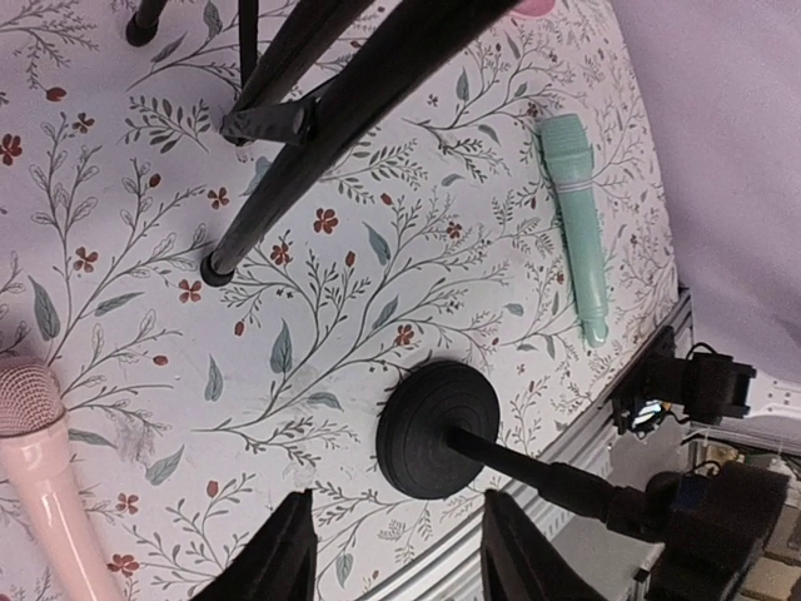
The beige microphone sits 17.4 cm from the gripper's fingertips.
